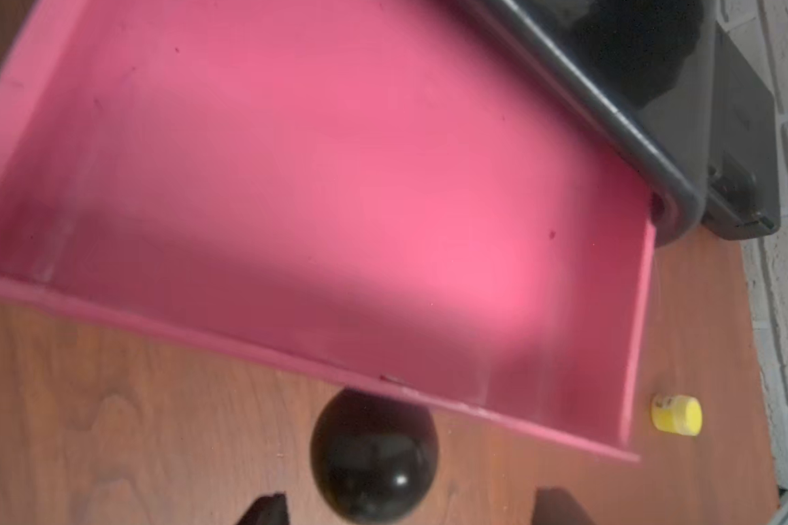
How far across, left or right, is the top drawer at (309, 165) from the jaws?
0.027 m left
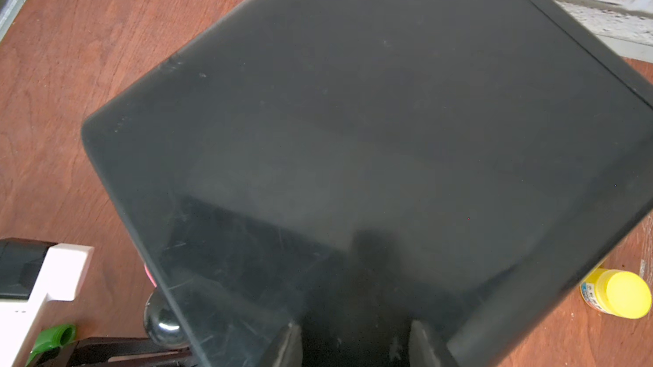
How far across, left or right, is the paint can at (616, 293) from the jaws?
0.202 m right
